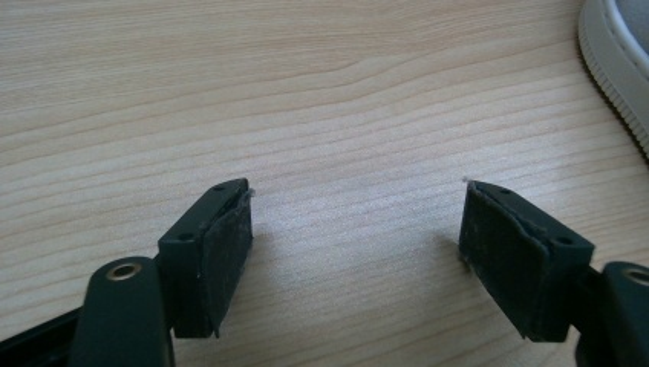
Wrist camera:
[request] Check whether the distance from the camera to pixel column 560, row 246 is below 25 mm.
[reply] No
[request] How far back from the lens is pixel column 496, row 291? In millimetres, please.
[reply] Approximately 76 mm
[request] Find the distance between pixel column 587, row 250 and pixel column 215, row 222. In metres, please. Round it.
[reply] Approximately 0.07 m
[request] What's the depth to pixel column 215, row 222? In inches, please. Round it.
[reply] Approximately 3 in
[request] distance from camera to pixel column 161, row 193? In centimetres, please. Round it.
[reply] Approximately 12 cm
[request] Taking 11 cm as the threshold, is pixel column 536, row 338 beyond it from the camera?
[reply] No
